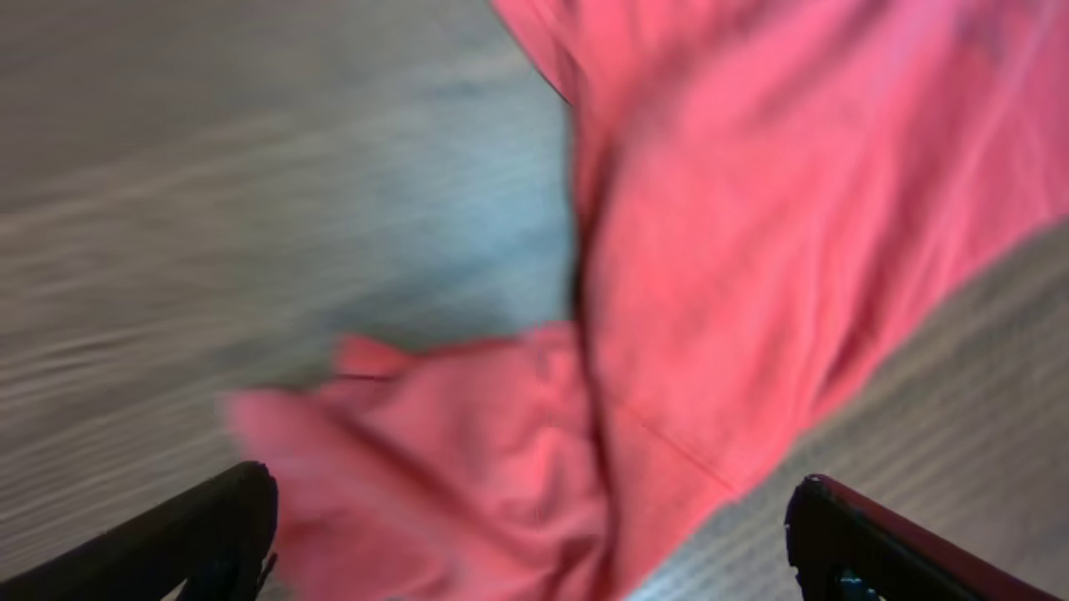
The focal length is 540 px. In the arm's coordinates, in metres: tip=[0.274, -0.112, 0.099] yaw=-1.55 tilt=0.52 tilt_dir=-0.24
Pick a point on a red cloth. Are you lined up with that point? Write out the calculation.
Red cloth: at (822, 141)
Spot straight below the gripper: (496, 416)
Gap right in the image ≈ 0.127 m
Gap up in the image ≈ 0.103 m
Image right, in the arm's axes = (cos(yaw), sin(yaw)) = (cos(-1.55), sin(-1.55)) = (0.021, -1.000)
Image up, in the arm's axes = (-sin(yaw), cos(yaw)) = (1.000, 0.021)
Move = gap right · image right + gap up · image up = 0.127 · (0.021, -1.000) + 0.103 · (1.000, 0.021) = (0.106, -0.125) m
New position = tip + move = (0.274, -0.112) + (0.106, -0.125) = (0.380, -0.237) m
Distance to move = √(0.106² + (-0.125)²) = 0.164 m
Lined up (within 0.02 m)? 0.164 ≥ 0.02, so no
